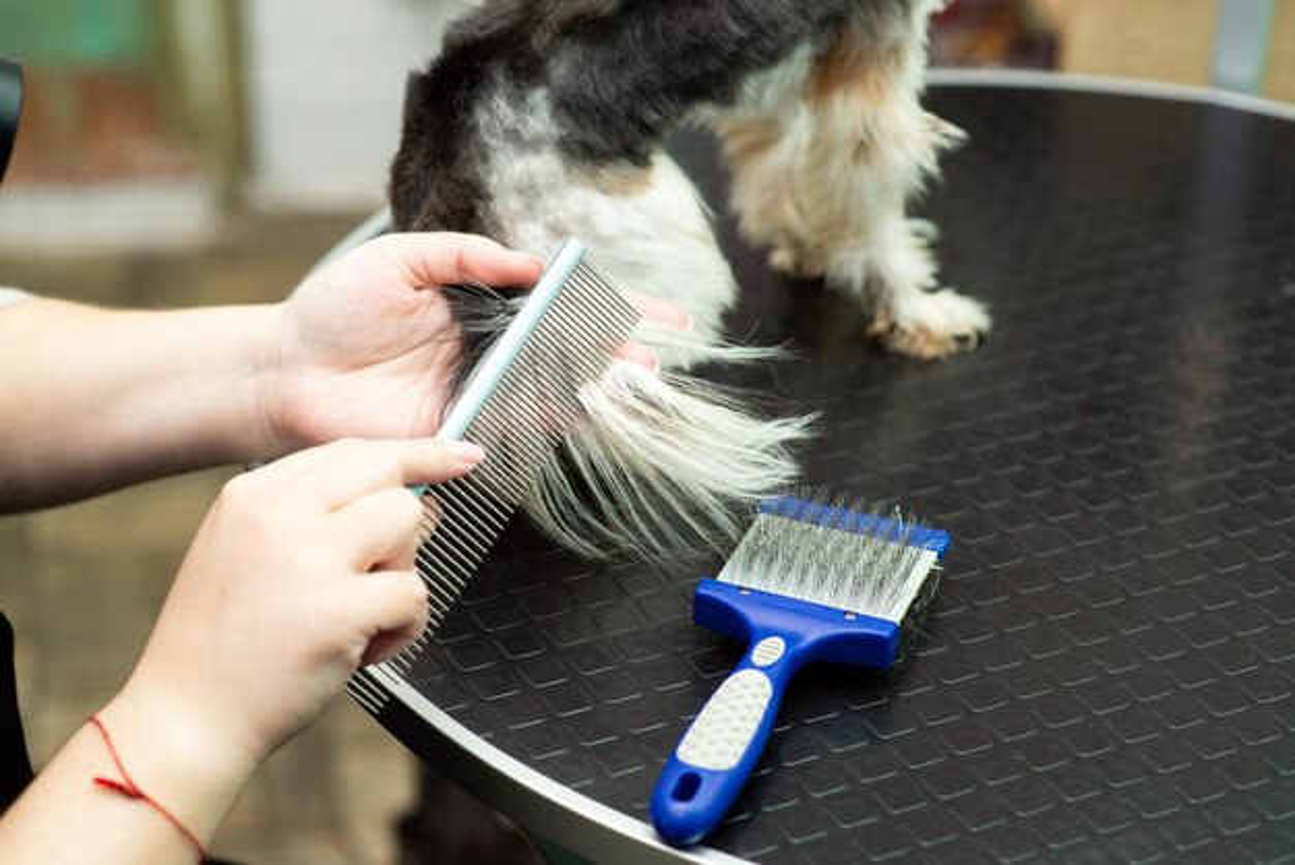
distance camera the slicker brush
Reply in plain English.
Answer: The slicker brush sits about 986 mm away.
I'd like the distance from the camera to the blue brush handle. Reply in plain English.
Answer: 956 mm, roughly.
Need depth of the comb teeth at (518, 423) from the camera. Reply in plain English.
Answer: Maybe 1039 mm.
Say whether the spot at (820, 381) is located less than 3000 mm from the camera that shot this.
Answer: yes
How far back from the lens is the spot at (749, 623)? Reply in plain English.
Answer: Approximately 996 mm.
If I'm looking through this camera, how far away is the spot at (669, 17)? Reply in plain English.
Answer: The camera is 1147 mm from the spot at (669, 17).
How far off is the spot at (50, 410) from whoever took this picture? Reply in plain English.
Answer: 1088 mm.
